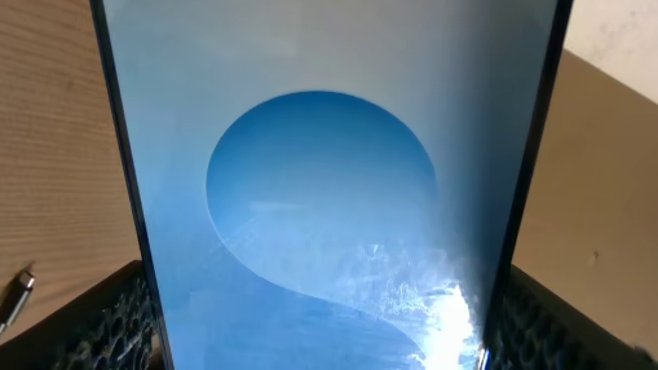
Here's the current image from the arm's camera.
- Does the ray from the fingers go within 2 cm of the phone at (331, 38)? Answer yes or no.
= No
